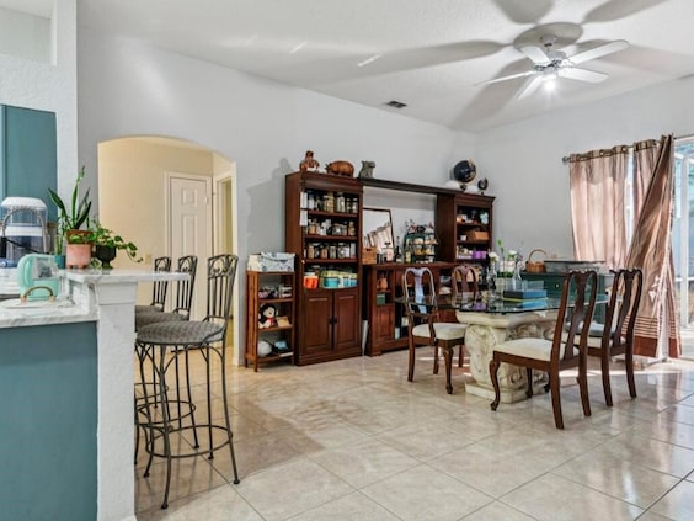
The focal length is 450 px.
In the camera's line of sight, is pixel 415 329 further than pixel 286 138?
No

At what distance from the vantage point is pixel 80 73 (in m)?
3.82

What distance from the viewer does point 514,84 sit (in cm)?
498

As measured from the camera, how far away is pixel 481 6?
11.1 feet

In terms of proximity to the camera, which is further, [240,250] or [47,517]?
[240,250]

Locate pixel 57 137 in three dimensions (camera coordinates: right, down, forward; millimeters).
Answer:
(-2010, -854, 3138)

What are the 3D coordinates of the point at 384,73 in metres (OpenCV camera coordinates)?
(0.40, -1.99, 4.74)

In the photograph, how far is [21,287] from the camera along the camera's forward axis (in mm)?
2182

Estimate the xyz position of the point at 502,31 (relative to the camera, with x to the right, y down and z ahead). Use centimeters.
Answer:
(133, -195, 377)

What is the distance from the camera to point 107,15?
3.61 metres

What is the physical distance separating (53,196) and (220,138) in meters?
1.96

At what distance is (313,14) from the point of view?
3.55 metres

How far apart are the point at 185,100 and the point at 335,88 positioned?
170 cm

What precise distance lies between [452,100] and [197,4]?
3.22 meters

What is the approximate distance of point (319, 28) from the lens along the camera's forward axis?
379 cm

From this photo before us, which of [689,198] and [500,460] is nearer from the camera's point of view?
[500,460]

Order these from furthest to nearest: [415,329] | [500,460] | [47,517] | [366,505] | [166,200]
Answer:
[166,200]
[415,329]
[500,460]
[366,505]
[47,517]

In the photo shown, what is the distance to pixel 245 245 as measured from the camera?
4.78m

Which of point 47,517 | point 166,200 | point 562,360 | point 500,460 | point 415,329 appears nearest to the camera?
point 47,517

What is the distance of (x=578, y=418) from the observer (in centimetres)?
315

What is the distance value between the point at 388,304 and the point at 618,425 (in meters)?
2.82

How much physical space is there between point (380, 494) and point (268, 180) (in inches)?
141

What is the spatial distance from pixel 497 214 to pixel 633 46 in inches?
116
